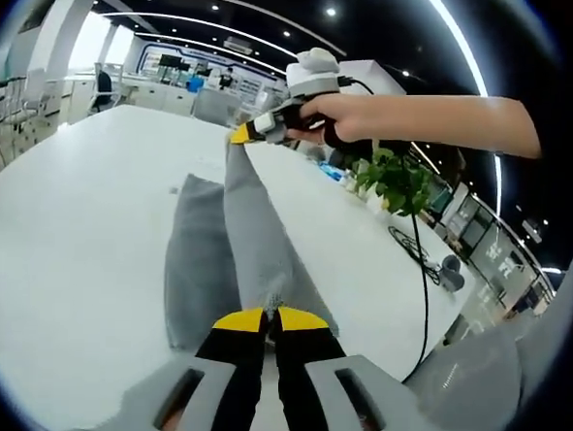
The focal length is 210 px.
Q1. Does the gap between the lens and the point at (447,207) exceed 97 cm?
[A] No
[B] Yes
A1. [B]

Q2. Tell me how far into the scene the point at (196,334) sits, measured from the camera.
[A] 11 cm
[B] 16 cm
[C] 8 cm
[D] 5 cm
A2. [B]

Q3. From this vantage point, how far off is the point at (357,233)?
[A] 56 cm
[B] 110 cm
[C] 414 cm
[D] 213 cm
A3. [A]

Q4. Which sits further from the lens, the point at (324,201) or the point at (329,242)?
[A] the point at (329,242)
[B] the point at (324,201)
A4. [B]

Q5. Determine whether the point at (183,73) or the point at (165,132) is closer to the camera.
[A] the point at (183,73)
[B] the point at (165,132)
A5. [B]

